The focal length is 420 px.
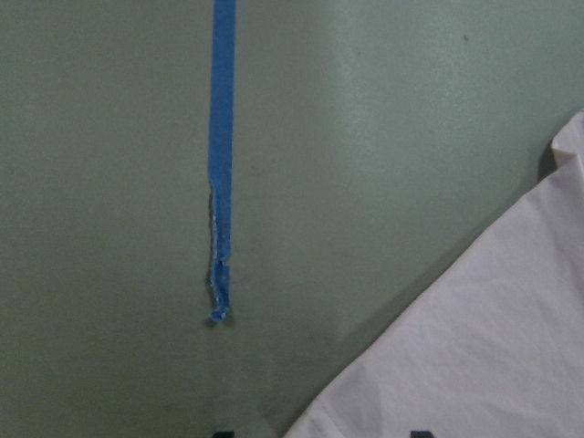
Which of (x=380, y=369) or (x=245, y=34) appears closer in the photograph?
(x=380, y=369)

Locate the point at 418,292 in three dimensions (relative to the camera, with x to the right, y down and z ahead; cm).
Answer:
(5.4, 3.1, 18.3)

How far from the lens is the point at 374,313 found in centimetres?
17.8

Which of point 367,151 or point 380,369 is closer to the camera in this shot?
point 380,369

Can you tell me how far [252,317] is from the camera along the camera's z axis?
6.65 inches

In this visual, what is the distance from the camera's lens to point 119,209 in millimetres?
169

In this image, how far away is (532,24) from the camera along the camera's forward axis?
0.738ft

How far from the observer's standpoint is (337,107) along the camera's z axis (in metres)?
0.195

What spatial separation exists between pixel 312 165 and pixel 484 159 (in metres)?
0.084

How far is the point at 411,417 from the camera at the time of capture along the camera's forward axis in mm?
169

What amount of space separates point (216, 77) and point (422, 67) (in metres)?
0.100

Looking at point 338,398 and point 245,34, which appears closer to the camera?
point 338,398

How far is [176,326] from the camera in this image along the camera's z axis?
163 millimetres

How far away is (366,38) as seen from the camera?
0.206 meters

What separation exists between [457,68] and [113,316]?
0.193 meters

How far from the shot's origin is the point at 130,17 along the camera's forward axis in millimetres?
188

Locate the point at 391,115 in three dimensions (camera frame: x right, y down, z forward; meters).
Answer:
(0.046, -0.050, 0.199)

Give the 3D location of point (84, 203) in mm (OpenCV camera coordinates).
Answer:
(-82, -7, 168)

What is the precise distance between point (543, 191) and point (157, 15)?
19.7 centimetres

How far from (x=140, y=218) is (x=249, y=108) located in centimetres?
6.7

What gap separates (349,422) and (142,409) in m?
0.078
